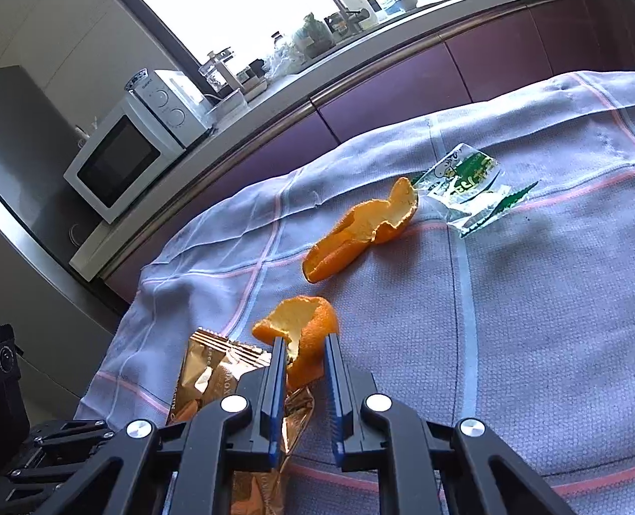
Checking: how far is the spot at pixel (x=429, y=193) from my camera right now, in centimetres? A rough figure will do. About 18 cm.
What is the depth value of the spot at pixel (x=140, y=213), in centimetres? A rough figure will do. About 64 cm.
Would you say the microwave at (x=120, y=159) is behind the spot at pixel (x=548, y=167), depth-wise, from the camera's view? Yes.
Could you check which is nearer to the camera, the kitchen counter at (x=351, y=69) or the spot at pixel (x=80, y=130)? The kitchen counter at (x=351, y=69).
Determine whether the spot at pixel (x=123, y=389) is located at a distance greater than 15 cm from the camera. Yes.
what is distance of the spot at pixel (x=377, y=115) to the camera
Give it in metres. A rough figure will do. About 0.60 m.
